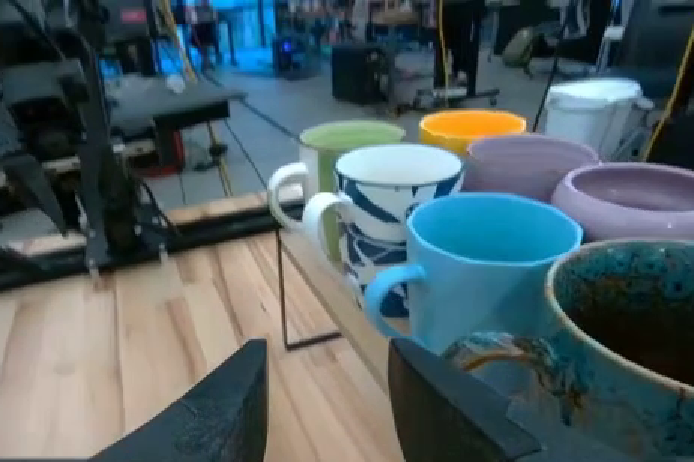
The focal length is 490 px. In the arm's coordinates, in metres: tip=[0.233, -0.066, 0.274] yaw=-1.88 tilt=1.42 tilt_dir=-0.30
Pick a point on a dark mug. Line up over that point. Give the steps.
Dark mug: at (667, 360)
Going straight down, the gripper lands: below the picture
Error right in the picture ≈ 0.153 m
Error up in the picture ≈ 0.083 m
Picture right, in the arm's axes = (cos(yaw), sin(yaw)) = (cos(-1.88), sin(-1.88)) = (-0.304, -0.953)
Picture up, in the arm's axes = (-sin(yaw), cos(yaw)) = (0.953, -0.304)
Move = error right × picture right + error up × picture up = 0.153 × (-0.304, -0.953) + 0.083 × (0.953, -0.304) = (0.033, -0.171) m
Goal = tip + move = (0.233, -0.066) + (0.033, -0.171) = (0.266, -0.237) m
Length of the move = √(0.033² + (-0.171)²) = 0.174 m
Lined up before the move (within 0.02 m)? 0.174 ≥ 0.02, so no
